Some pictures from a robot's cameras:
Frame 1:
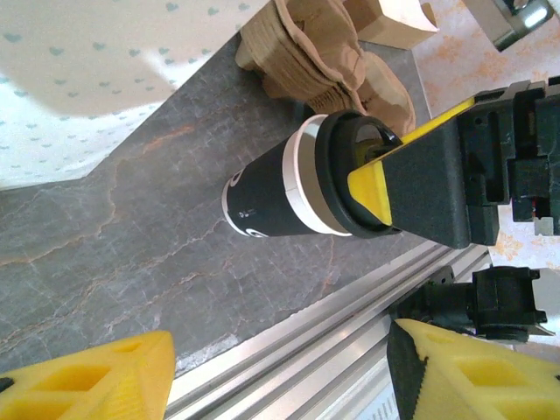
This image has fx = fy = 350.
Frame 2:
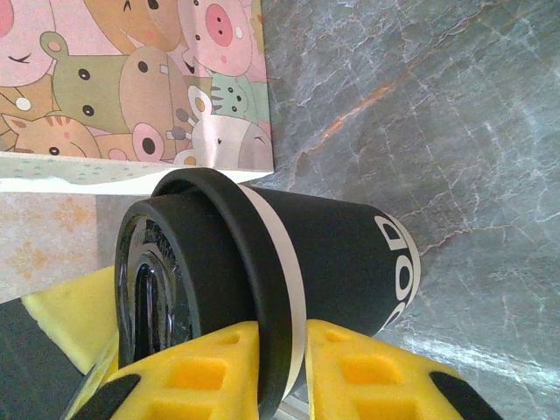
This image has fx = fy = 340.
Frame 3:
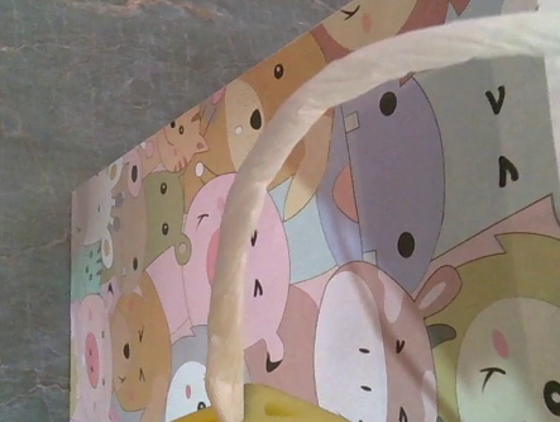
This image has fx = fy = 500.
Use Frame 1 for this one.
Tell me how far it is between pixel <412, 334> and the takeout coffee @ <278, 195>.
Around 16.2 cm.
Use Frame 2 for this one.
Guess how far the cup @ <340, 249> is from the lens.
Around 11.4 cm.
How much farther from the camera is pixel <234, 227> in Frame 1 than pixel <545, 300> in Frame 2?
17.7 cm.
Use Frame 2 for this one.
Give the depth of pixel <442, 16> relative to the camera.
Around 15.6 cm.
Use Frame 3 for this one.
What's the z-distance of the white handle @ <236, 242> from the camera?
Around 7.5 cm.
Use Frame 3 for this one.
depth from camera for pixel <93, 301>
Around 25.8 cm.
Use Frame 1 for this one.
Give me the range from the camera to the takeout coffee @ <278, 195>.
Around 23.5 cm.
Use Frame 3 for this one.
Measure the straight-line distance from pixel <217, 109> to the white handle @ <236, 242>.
Around 11.0 cm.
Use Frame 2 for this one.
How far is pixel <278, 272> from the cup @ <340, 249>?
Around 3.3 cm.
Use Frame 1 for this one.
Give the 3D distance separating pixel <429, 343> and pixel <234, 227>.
Around 24.2 cm.
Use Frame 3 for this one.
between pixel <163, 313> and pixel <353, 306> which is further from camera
Pixel <163, 313>.
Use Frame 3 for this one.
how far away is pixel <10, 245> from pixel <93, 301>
Around 6.2 cm.
